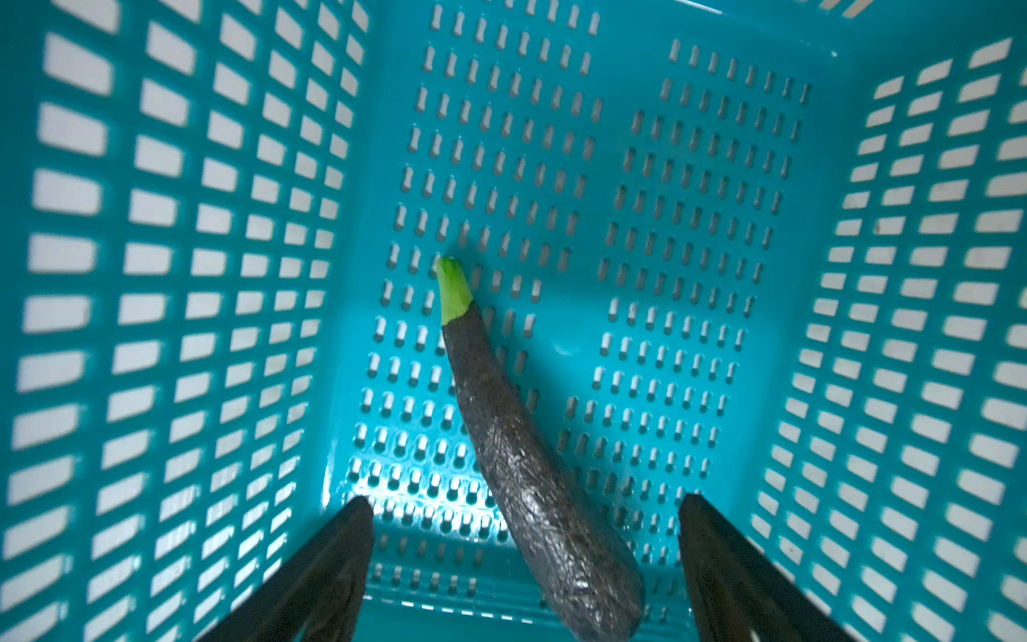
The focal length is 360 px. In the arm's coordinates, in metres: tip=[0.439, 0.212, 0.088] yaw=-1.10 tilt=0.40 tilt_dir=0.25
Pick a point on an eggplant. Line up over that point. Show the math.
Eggplant: pixel (499, 440)
Going straight down, the gripper lands at: (511, 442)
Error right in the picture ≈ -0.005 m
Error up in the picture ≈ 0.001 m
Picture right, in the arm's axes = (cos(yaw), sin(yaw)) = (cos(-1.10), sin(-1.10)) = (0.454, -0.891)
Picture up, in the arm's axes = (-sin(yaw), cos(yaw)) = (0.891, 0.454)
Move = error right × picture right + error up × picture up = -0.005 × (0.454, -0.891) + 0.001 × (0.891, 0.454) = (-0.001, 0.005) m
New position = tip + move = (0.439, 0.212) + (-0.001, 0.005) = (0.438, 0.217) m
Length of the move = √((-0.001)² + 0.005²) = 0.005 m
Lined up before moving (within 0.02 m)? 0.005 < 0.02, so yes
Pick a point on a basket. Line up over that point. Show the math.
Basket: pixel (666, 223)
Going straight down, the gripper lands at: (511, 442)
Error right in the picture ≈ 0.071 m
Error up in the picture ≈ 0.083 m
Picture right, in the arm's axes = (cos(yaw), sin(yaw)) = (cos(-1.10), sin(-1.10)) = (0.454, -0.891)
Picture up, in the arm's axes = (-sin(yaw), cos(yaw)) = (0.891, 0.454)
Move = error right × picture right + error up × picture up = 0.071 × (0.454, -0.891) + 0.083 × (0.891, 0.454) = (0.106, -0.026) m
New position = tip + move = (0.439, 0.212) + (0.106, -0.026) = (0.545, 0.186) m
Length of the move = √(0.106² + (-0.026)²) = 0.109 m
Lined up before moving (within 0.02 m)? 0.109 ≥ 0.02, so no
